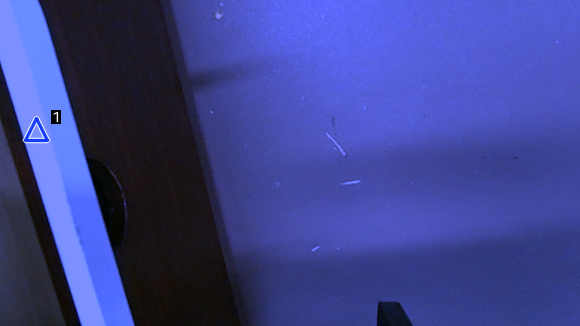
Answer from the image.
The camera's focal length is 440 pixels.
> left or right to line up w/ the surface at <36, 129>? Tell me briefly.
My answer: left.
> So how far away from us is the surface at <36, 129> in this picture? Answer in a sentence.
The camera is 0.113 m from the surface at <36, 129>.
